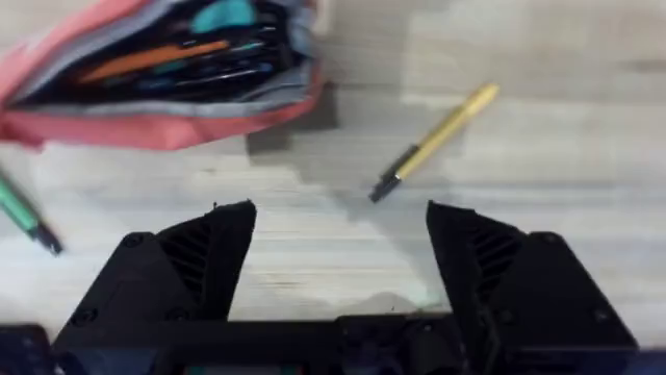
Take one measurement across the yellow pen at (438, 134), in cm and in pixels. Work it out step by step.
True span ≈ 14.5 cm
Edge pixels: (369, 196), (496, 84)
Span in the image = √((496 − 369)² + (196 − 84)²) = 169 px
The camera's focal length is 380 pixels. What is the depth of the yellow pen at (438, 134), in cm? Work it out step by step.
Distance = focal length × true span / span in the image = 380 × 14.5 / 169 = 32.6 cm
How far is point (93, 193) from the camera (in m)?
0.333
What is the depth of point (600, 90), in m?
0.337
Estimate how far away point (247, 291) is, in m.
0.392
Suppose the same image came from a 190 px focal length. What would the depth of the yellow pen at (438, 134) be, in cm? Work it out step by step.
Distance = focal length × true span / span in the image = 190 × 14.5 / 169 = 16.3 cm
